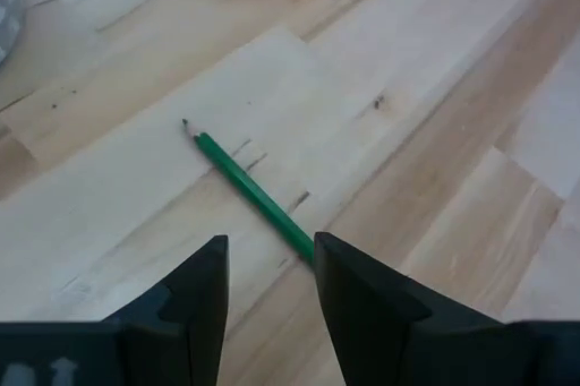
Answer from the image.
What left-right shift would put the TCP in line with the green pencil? Maybe 1.3 cm to the right.
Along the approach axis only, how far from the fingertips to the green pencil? Around 4.5 cm to go.
